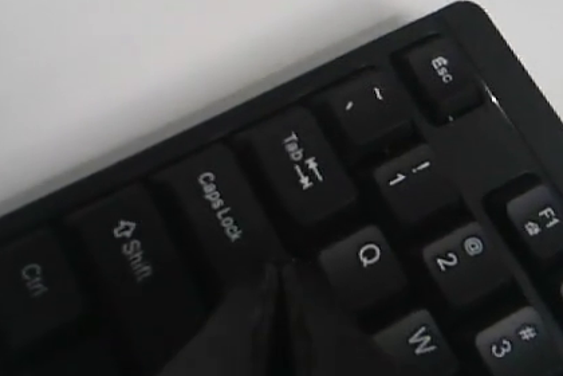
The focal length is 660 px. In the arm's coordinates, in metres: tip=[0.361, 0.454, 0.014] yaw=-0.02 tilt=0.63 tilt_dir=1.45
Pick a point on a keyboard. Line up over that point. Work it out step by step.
Keyboard: pixel (412, 168)
Going straight down, the gripper lands at: (265, 344)
Offset right in the image ~ 0.028 m
Offset up in the image ~ 0.037 m
Image right, in the arm's axes = (cos(yaw), sin(yaw)) = (cos(-0.02), sin(-0.02)) = (1.000, -0.020)
Image up, in the arm's axes = (-sin(yaw), cos(yaw)) = (0.020, 1.000)
Move = offset right * image right + offset up * image up = 0.028 * (1.000, -0.020) + 0.037 * (0.020, 1.000) = (0.029, 0.036) m
Goal = tip + move = (0.361, 0.454) + (0.029, 0.036) = (0.390, 0.490) m
Length of the move = sqrt(0.029**2 + 0.036**2) = 0.046 m
Lined up before the move (within 0.02 m)? 0.046 >= 0.02, so no
